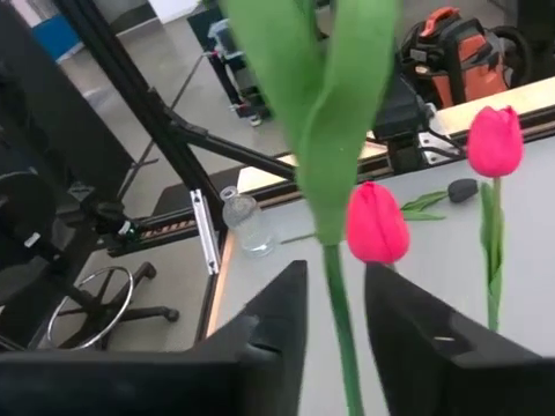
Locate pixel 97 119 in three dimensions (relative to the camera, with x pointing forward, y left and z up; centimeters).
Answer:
(292.8, 136.0, 67.2)

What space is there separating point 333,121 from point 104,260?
2.486 metres

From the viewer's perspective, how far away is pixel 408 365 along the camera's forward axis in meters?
0.071

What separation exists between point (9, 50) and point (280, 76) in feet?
9.651

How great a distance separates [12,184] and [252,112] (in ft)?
6.035

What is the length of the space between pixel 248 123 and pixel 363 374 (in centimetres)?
265.8

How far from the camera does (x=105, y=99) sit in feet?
13.496

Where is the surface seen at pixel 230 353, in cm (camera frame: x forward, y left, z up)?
(5.7, 0.7, -2.2)

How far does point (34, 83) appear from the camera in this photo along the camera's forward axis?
2.467m

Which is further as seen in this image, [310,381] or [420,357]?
[310,381]

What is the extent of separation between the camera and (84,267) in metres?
2.325

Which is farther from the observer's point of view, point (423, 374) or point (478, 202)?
point (478, 202)

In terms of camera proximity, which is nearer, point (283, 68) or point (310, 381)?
point (283, 68)

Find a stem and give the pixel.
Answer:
(343, 335)

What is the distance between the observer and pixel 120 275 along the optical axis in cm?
201.5

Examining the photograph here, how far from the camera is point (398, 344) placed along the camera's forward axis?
7.6 centimetres

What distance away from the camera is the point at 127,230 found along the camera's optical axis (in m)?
0.804

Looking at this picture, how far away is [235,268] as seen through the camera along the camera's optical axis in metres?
0.654
